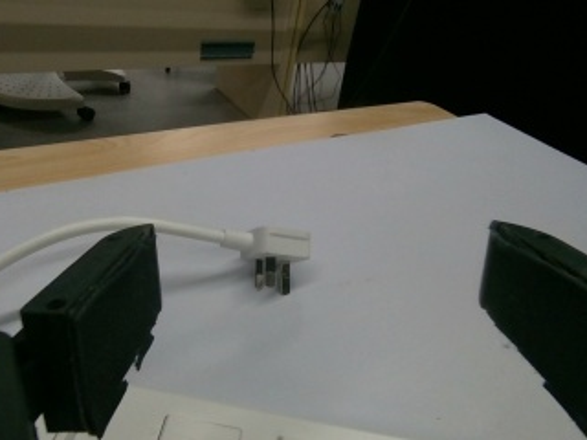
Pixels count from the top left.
Prompt: The plug near <279, 250> to the spot at pixel <21, 54>, how far?
Response: It comes to 1.257 meters.

Prompt: Could you estimate how far the spot at pixel <446, 261> is from the camera?
Response: About 0.300 meters from the camera.

Prompt: Which of the plug near <279, 250> and the spot at pixel <21, 54> is at the front, depth-wise?
Response: Should be the plug near <279, 250>.

Prompt: Measure how far the spot at pixel <143, 83> and the spot at pixel <446, 261> are from each other.
Response: The distance is about 2.048 meters.

